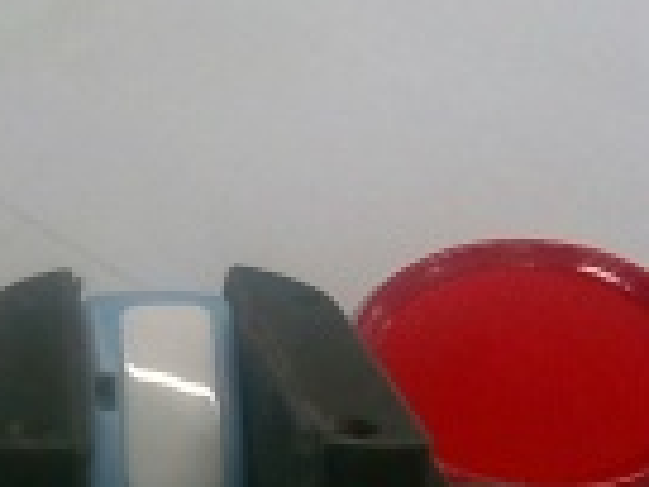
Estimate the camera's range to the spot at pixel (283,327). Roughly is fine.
94 millimeters.
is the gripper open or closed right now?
closed around an object
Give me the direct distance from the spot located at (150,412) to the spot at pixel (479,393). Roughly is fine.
158 millimeters.
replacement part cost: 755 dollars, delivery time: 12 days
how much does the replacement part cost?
755 dollars
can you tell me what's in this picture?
a dark gripper is holding a light blue object with a pale panel on it, next to a round red dish on a pale surface.
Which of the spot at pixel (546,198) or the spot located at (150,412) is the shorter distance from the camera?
The spot located at (150,412).
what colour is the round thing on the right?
it's red.
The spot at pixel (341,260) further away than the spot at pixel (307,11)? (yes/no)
No.
